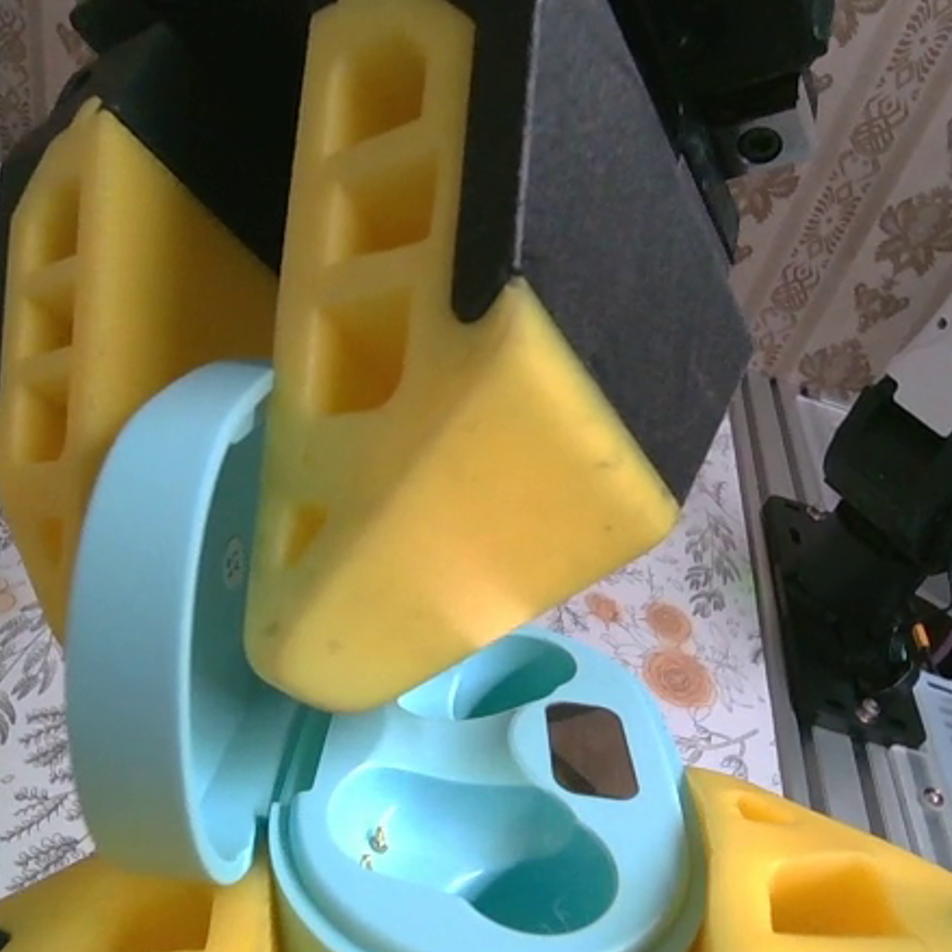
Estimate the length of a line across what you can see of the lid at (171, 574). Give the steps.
Actual size: about 3.7 cm
Endpoints: (156, 397), (197, 876)
Apparent size = sqrt((197 - 156)^2 + (876 - 397)^2) = 481 px
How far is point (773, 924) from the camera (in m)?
0.070
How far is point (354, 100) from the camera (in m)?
0.076
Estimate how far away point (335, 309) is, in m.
0.071
